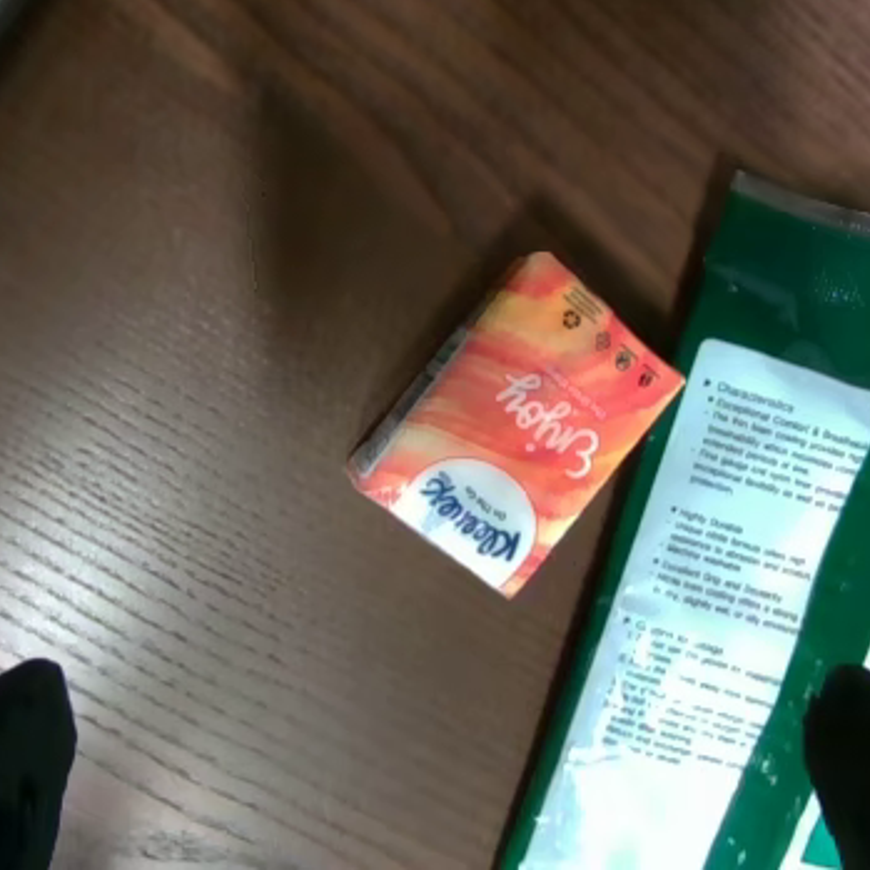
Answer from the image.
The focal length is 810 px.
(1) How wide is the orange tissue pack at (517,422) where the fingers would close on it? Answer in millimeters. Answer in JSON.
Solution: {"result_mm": 74}
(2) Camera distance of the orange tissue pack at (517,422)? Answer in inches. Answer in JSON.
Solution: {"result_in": 7.9}
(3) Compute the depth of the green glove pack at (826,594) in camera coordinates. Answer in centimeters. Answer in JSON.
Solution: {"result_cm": 22.1}
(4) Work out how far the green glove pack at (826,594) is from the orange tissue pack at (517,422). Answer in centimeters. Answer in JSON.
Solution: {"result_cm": 10.1}
